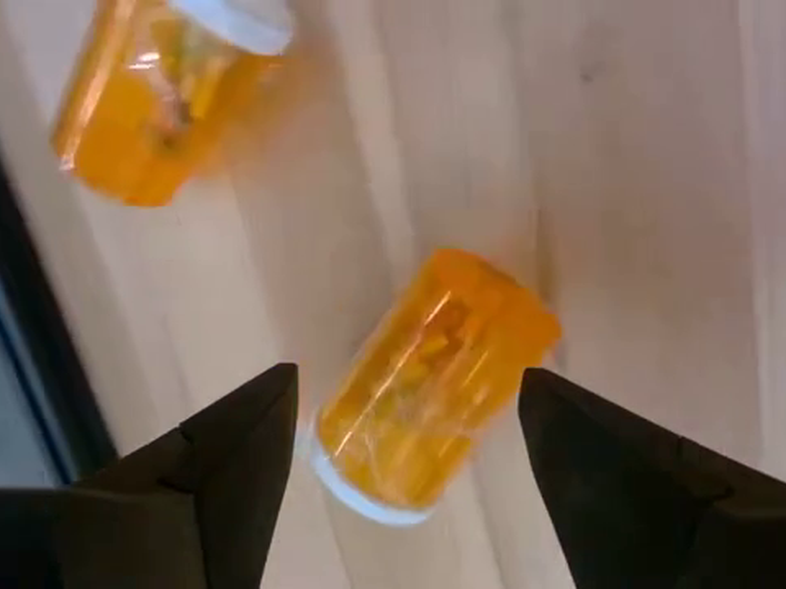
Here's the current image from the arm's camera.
to get centred horizontally in the frame, the translucent orange medicine bottle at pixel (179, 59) needs to go right.
Decreasing the gripper's distance from the white cap at pixel (251, 23) requires a lateral move to the left.
best vertical move in the frame to get closer to the translucent orange medicine bottle: up
